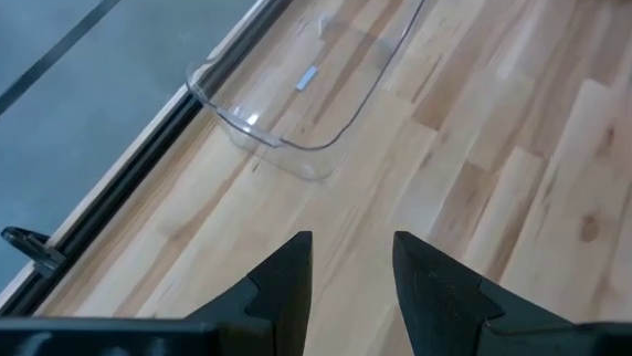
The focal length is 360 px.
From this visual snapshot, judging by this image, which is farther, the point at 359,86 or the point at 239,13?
the point at 239,13

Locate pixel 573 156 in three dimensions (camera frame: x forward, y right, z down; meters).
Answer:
(0.423, 0.313, -0.026)

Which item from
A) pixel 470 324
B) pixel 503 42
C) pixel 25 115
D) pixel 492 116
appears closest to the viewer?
pixel 470 324

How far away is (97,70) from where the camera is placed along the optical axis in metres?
1.727

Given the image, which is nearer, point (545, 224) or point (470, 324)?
point (470, 324)

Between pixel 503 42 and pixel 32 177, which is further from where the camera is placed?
pixel 32 177

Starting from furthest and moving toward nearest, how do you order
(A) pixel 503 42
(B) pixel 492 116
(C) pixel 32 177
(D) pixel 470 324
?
(C) pixel 32 177, (A) pixel 503 42, (B) pixel 492 116, (D) pixel 470 324

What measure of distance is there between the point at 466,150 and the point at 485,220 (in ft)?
0.289

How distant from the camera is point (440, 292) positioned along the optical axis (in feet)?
0.237

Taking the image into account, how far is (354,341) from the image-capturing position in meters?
0.357

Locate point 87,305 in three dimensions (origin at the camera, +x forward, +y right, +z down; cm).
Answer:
(38.2, -24.3, 13.6)

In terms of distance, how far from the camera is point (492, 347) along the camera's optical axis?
0.179 ft

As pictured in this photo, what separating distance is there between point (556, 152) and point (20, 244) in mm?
606

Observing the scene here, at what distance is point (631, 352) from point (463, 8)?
580 mm

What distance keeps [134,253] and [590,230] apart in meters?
0.511

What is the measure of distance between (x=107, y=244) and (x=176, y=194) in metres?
0.092

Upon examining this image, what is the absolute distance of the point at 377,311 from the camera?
1.202 ft

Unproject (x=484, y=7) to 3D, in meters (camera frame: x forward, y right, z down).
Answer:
(0.517, 0.246, -0.249)

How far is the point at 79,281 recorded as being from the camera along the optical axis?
392 mm

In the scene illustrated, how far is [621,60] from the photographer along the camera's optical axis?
18.64 inches

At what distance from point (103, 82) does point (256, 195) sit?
164.4 centimetres

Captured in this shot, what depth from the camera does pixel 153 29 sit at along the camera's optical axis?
1.810 meters

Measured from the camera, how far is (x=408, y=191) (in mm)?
414
